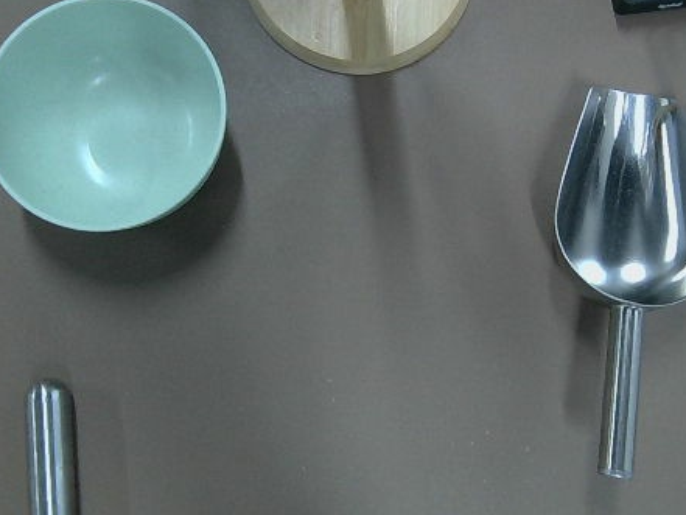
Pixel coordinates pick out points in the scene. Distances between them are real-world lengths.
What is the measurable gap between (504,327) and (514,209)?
0.07 m

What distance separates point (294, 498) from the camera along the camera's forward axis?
431 millimetres

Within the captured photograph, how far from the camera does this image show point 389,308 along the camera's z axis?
444 mm

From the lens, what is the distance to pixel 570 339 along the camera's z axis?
17.26 inches

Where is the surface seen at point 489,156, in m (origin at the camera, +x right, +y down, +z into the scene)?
(0.093, -0.064, 0.454)

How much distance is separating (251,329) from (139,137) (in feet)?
0.45

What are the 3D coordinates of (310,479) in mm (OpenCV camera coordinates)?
(-19, 134, 432)

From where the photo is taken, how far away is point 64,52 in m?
0.43

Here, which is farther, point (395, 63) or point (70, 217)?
point (395, 63)

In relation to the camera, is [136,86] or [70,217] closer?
[70,217]

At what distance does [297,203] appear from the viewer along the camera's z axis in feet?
1.49

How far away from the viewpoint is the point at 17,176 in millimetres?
412

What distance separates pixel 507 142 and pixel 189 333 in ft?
0.76

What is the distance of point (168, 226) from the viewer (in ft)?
1.49

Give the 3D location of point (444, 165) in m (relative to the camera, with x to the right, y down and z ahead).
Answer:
(0.064, -0.058, 0.454)

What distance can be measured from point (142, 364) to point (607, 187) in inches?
11.89

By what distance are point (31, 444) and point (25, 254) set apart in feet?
0.38

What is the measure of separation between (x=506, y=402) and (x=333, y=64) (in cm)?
23.7

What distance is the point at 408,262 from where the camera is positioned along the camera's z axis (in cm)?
44.7

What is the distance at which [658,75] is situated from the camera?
0.46 m
